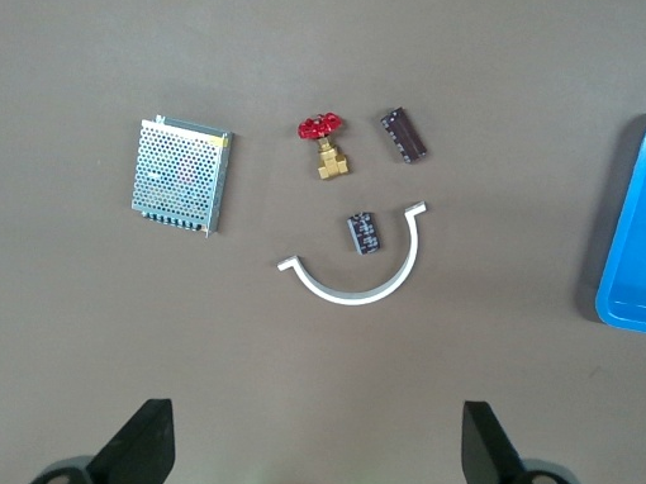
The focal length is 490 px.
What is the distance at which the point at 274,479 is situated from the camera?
0.73m

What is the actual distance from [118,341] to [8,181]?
255 millimetres

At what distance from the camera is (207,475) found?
29.06 inches

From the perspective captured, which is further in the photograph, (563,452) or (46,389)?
(46,389)

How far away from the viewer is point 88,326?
0.70 meters

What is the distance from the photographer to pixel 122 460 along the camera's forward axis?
4.73 inches

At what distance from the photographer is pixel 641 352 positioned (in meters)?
0.63

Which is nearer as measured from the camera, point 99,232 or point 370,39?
point 370,39

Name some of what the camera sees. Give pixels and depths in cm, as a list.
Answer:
- capacitor (366, 233): 60.3 cm

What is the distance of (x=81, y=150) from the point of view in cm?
64.2

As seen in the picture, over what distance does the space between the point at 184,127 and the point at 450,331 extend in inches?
16.80

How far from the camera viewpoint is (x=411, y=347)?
658 mm

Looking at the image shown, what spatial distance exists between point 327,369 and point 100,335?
1.055 ft

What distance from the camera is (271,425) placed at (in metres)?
0.71

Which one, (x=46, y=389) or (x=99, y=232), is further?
(x=46, y=389)

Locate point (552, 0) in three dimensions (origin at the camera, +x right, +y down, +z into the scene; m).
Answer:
(0.262, -0.275, 0.542)

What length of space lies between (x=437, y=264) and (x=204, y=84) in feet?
1.21

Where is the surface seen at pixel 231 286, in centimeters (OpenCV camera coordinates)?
(-12.2, 6.0, 66.5)
